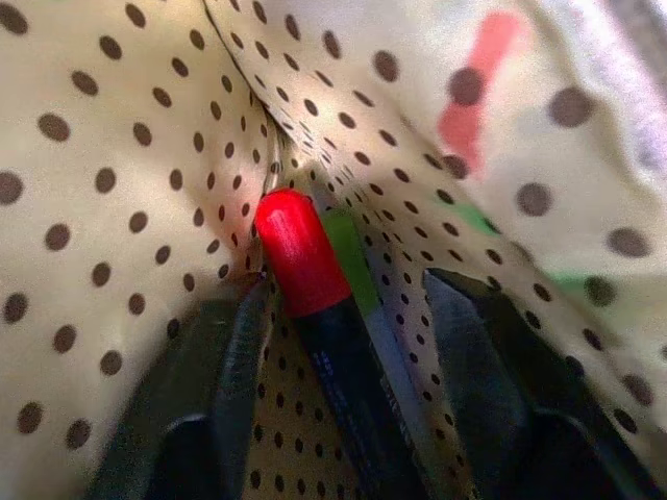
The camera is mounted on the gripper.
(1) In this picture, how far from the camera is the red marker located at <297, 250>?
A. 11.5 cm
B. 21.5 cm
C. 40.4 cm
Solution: A
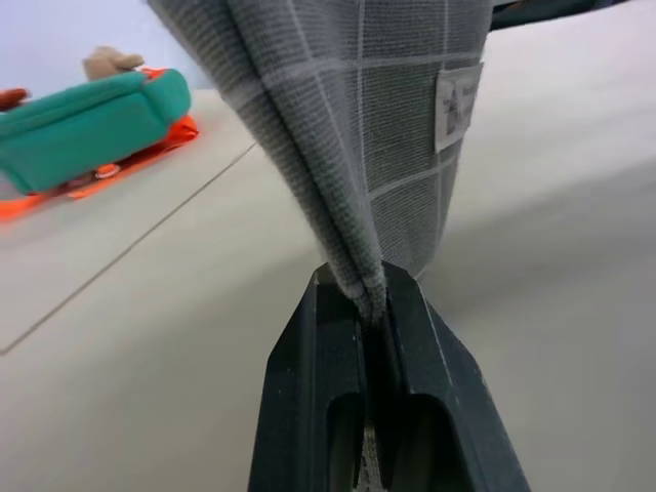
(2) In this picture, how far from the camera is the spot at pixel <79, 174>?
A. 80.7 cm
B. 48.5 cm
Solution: B
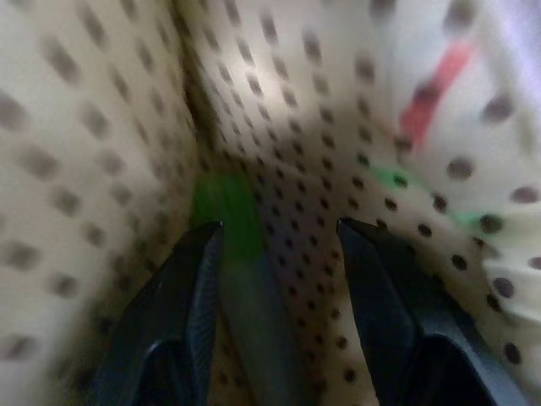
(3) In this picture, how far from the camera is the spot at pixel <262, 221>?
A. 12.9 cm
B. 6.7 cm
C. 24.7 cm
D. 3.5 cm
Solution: A
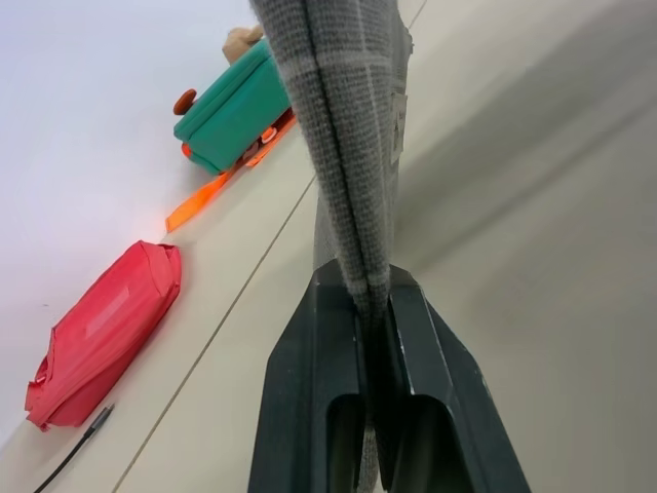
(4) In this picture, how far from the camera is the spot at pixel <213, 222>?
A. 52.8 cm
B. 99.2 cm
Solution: A
